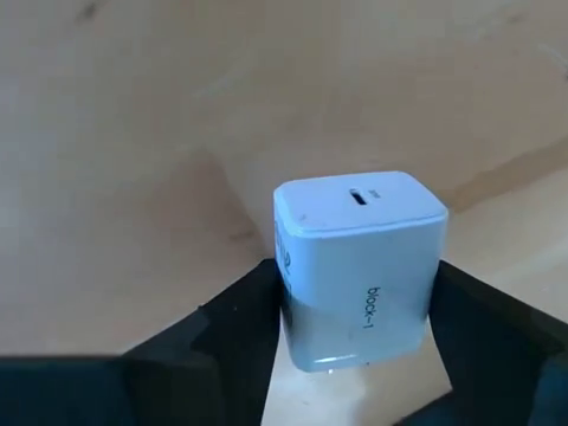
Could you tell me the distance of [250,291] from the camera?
0.083 m

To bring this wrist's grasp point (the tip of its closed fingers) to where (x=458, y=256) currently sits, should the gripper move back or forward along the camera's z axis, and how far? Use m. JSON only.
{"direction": "forward", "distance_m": 0.022}

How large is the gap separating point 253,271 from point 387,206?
1.41 inches

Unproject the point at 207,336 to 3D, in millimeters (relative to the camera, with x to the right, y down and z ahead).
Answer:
(-12, 20, 64)

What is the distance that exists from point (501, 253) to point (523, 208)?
0.019 meters

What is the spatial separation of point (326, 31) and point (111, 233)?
0.240 feet

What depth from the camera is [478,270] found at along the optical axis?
0.444ft

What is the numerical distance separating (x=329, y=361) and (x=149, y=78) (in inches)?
3.11

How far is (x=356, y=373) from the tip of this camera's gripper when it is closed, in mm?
64

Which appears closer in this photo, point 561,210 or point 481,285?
point 481,285

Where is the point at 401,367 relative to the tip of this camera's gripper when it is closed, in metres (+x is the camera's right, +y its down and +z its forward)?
(0.028, 0.046, 0.047)

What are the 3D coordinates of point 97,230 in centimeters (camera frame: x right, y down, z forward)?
(-4.7, 0.4, 10.2)

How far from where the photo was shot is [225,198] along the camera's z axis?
0.340 ft

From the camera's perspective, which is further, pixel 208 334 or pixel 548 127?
pixel 548 127

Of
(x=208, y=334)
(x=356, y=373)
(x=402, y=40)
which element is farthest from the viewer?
(x=356, y=373)

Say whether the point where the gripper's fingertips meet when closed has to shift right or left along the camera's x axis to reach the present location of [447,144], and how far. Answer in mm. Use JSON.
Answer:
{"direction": "right", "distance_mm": 27}

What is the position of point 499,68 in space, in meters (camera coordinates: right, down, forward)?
(0.059, -0.040, 0.099)

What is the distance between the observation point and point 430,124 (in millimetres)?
104

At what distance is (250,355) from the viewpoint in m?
0.072

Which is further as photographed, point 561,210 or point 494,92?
point 561,210

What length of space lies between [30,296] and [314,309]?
0.250 ft

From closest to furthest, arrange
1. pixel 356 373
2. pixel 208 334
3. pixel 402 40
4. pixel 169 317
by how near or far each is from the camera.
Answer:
pixel 208 334 < pixel 402 40 < pixel 169 317 < pixel 356 373

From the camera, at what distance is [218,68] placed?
0.088 metres

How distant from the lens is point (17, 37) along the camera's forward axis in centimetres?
7.9

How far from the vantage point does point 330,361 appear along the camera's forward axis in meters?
0.096

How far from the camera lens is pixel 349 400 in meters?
0.158

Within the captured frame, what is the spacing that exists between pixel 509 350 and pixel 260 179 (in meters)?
0.069
